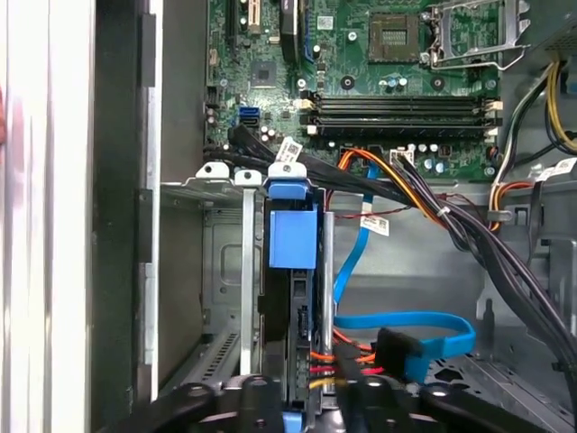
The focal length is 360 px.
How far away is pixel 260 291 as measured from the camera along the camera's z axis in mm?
168

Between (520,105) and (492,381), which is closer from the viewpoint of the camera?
(492,381)

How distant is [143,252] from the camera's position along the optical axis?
0.15 m

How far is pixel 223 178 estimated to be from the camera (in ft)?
0.54

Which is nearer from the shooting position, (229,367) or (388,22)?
(229,367)

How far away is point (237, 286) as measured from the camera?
1.036 feet

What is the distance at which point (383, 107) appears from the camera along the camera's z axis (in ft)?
0.96

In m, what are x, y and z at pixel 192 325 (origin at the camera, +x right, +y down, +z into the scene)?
(-0.072, 0.081, 0.276)

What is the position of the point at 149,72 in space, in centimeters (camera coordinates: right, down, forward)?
(-6.0, -6.4, 15.4)

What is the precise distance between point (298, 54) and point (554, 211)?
0.21m

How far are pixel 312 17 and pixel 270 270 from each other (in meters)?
0.24

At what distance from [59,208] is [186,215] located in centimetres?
15.4

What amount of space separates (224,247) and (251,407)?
0.23 m

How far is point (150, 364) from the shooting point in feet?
0.51

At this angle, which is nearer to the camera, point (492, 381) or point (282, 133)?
point (492, 381)

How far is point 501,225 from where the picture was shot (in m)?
0.27

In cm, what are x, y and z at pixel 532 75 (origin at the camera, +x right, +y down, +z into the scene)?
(20.9, -12.3, 30.1)

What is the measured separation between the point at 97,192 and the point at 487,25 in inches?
12.72

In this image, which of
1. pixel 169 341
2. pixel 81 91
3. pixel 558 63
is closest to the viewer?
pixel 169 341

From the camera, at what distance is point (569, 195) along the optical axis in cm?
21.4

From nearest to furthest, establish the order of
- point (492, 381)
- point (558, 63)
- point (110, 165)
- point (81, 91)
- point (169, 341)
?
point (110, 165)
point (169, 341)
point (492, 381)
point (558, 63)
point (81, 91)

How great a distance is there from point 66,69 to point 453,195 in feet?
1.21

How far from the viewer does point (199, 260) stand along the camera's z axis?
305 mm
